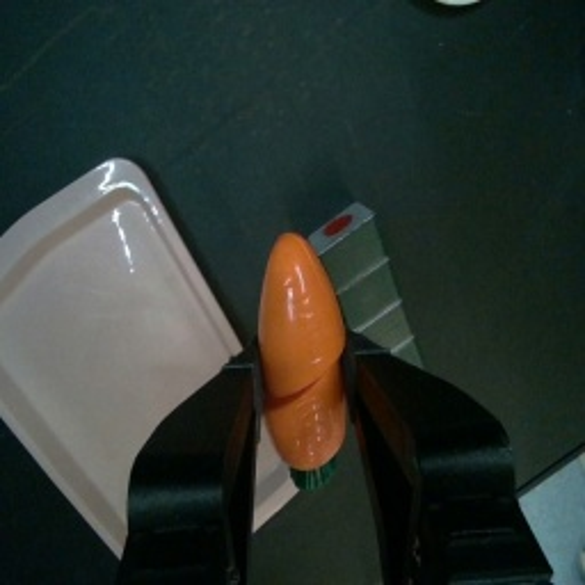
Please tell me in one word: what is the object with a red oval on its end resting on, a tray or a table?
Table
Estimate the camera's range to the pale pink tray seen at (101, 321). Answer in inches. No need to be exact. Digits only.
8
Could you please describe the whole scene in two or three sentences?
A black two-fingered gripper holds a shiny orange toy carrot with a green end above a dark surface. A pale, rounded-corner tray lies to the left, and a greenish-grey ridged object with a red oval on its end sits behind the carrot. Parts of other pale objects are just visible at the top and lower right edges.
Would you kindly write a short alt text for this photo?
A black gripper holds an orange toy carrot over a dark surface beside a pale tray.
